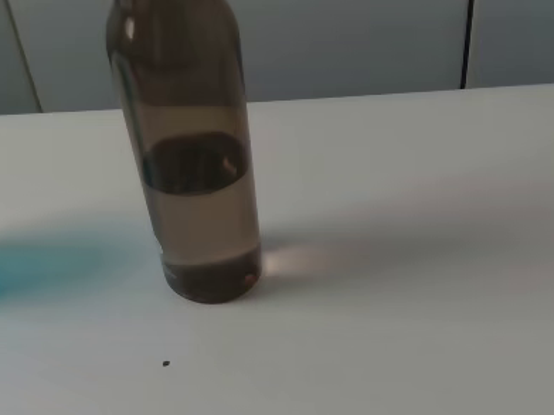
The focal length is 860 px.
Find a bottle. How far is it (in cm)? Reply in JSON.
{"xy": [173, 43], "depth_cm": 34.5}
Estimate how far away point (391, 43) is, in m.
0.679
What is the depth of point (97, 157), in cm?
56.6
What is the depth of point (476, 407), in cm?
40.7
